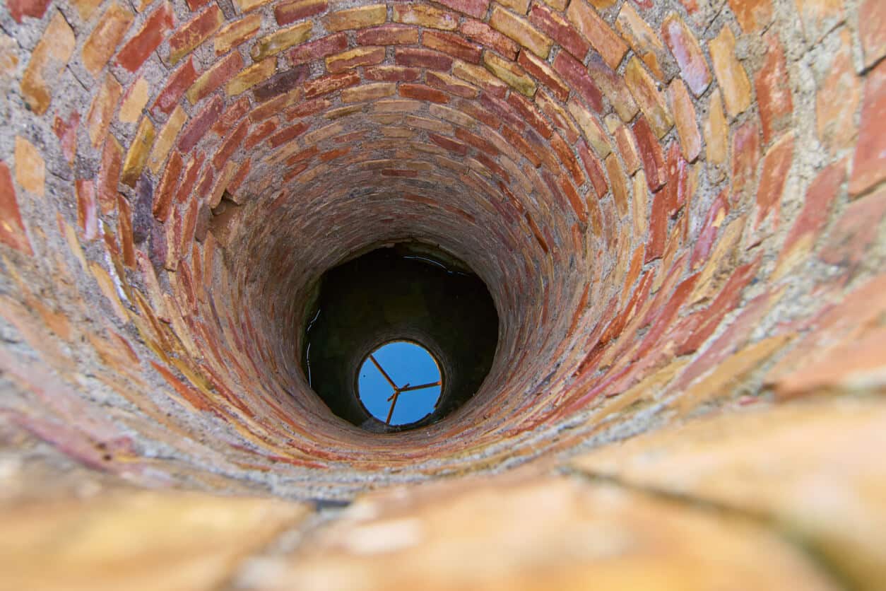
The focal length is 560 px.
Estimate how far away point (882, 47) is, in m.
0.831
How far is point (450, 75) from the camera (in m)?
1.890
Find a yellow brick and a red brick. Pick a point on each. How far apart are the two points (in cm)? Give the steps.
Yellow brick: at (138, 153), depth ≈ 148.2 cm
Red brick: at (774, 90), depth ≈ 105.1 cm
Offset across the image ≈ 141.6 cm
Depth offset = 148.2 - 105.1 = 43.1 cm
Total distance = √(offset across the image² + depth offset²) = √(141.6² + 43.1²) = 148.0 cm
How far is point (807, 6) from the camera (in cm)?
99.0
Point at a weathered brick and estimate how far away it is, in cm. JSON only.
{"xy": [840, 101], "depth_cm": 88.9}
